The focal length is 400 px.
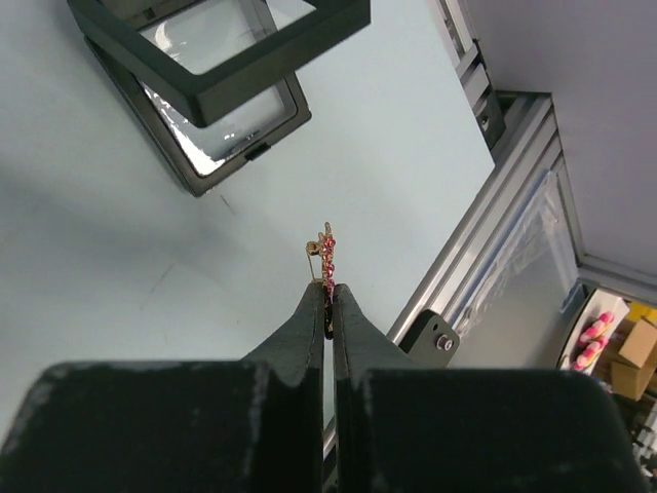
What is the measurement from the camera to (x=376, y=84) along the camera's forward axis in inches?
8.67

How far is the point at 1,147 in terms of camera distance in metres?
0.13

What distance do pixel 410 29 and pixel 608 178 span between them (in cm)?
28.4

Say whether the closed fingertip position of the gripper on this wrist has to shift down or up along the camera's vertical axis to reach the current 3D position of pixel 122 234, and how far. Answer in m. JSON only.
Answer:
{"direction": "up", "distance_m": 0.023}

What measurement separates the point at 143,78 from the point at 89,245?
0.07m

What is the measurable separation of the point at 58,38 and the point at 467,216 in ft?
0.93

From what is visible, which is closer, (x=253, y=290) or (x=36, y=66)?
(x=36, y=66)

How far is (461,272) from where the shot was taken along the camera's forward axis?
34.2 cm

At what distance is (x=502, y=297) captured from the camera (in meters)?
0.41

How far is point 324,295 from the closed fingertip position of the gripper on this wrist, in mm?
19

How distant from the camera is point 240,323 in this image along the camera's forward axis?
21.2 cm

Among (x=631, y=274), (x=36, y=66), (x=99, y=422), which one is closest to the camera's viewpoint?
(x=99, y=422)

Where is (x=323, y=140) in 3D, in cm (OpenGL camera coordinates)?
(-0.5, 5.7, -20.9)

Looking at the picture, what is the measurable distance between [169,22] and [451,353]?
32.5 cm

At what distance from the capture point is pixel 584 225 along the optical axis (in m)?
0.48

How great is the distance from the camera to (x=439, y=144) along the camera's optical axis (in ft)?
0.89

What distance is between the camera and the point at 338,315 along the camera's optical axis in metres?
0.11

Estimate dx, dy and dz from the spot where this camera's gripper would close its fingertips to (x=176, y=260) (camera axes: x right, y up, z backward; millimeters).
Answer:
(-69, 12, -29)

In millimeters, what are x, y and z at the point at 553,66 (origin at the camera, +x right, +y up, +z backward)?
(173, 143, -311)

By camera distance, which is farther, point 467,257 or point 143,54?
point 467,257

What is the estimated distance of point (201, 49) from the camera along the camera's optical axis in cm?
15.3

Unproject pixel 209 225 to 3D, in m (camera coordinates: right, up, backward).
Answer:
(-0.056, 0.011, -0.184)

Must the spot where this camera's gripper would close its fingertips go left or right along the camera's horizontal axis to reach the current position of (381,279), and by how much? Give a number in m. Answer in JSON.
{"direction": "right", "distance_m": 0.034}

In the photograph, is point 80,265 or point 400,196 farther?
point 400,196

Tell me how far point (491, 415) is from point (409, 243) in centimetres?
25.6

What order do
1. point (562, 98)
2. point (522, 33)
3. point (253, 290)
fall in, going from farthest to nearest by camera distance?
point (562, 98) → point (522, 33) → point (253, 290)

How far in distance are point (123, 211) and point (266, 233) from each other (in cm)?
6.8
